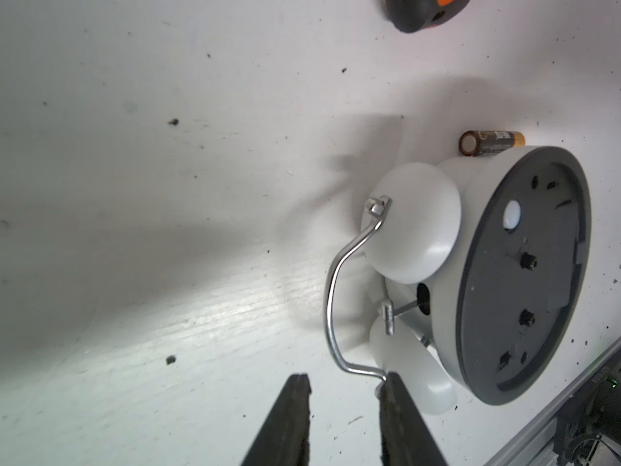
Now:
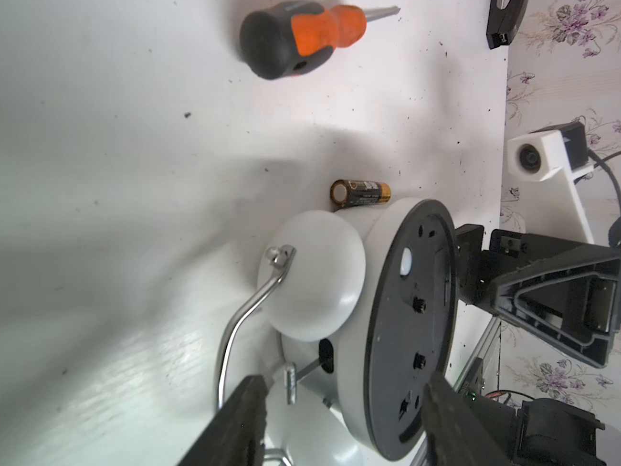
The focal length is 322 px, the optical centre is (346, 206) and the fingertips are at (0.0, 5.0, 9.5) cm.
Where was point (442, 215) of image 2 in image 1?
[568, 164]
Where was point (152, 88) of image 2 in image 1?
[319, 50]
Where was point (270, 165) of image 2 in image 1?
[405, 114]
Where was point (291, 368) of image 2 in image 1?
[389, 305]
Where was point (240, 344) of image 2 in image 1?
[345, 281]
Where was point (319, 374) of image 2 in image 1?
[417, 313]
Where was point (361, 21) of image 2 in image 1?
out of view
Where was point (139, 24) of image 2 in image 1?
out of view
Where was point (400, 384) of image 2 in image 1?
[502, 337]
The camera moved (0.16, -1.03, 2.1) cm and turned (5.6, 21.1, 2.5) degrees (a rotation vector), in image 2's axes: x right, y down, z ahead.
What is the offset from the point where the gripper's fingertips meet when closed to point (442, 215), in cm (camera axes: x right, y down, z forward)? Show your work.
Match in image 1: (568, 164)
Lens distortion: small, but non-square pixels can throw off triangulation
Depth by eye ≈ 16.9 cm
Right of the camera = (x − centre x) × depth / focal length = (442 − 346) × 16.9 / 322 = 5.0 cm
Down from the camera = (y − centre y) × depth / focal length = (215 − 206) × 16.9 / 322 = 0.5 cm
From the fingertips = (right, down, depth) − fingertips = (5.0, 0.5, 16.9) − (0.0, 5.0, 9.5) = (5.0, -4.5, 7.4) cm
Between the fingers? no
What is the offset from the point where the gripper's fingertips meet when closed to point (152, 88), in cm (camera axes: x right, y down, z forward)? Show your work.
Match in image 1: (319, 50)
Lens distortion: small
With the camera's turn undone = (319, 50) rotated by (-5.6, -21.1, -2.5) degrees = (187, 77)
Shift in x = 187 − 152 = 35 px
Pixels from centre = 187 − 346 = -159 px
Depth = (focal length × move right − pixels from centre × move ahead) / shift = (322 × 0.16 − (-159) × 2.1) / 35 = (51.52 − (-333.9)) / 35 = 385.42 / 35 = 11.0 cm
Right of the camera ≈ -6.6 cm
Down from the camera ≈ -3.8 cm
From the fingertips = (right, down, depth) − fingertips = (-6.6, -3.8, 11.0) − (0.0, 5.0, 9.5) = (-6.6, -8.8, 1.5) cm
Between the fingers? no
